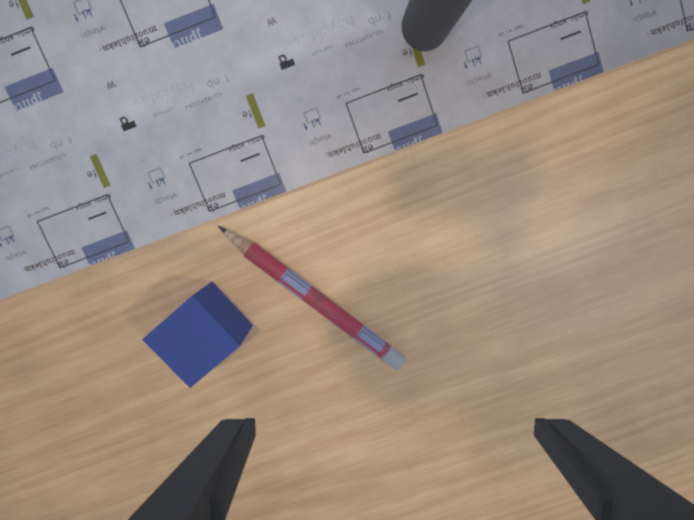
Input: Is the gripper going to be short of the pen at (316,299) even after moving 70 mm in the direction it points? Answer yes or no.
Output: yes
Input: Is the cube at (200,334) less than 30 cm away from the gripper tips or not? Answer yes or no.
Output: yes
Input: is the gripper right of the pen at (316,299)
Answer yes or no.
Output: yes
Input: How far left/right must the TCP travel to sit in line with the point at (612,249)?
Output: right by 14.3 cm
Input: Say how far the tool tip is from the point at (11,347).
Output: 25.8 cm
